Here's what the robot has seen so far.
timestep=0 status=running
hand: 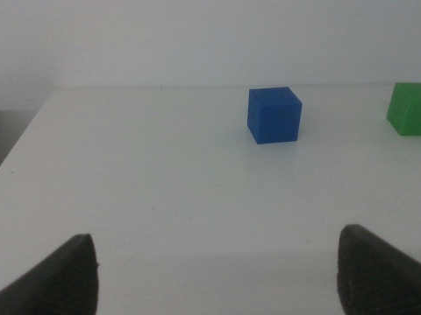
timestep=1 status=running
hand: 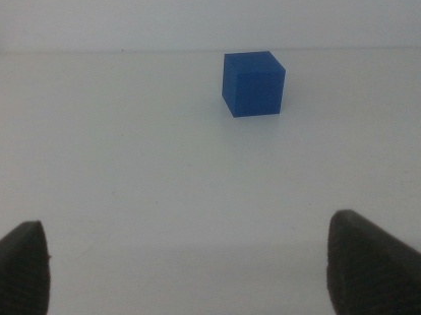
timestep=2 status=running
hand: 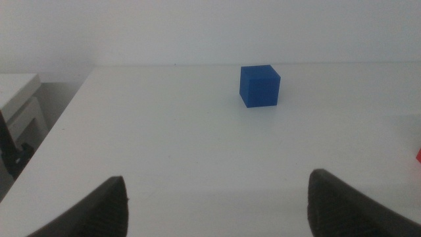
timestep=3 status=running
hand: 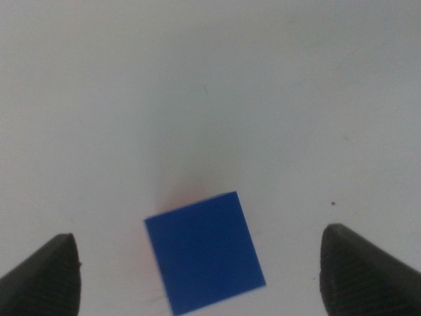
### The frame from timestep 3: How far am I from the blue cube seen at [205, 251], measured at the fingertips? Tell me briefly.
0.119 m.

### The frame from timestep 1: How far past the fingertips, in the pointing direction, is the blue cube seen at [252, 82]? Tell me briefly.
0.348 m in the pointing direction.

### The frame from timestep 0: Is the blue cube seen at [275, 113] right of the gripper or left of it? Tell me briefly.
Looks like right.

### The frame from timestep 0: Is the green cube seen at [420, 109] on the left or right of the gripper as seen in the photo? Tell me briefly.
For the green cube seen at [420, 109], it's right.

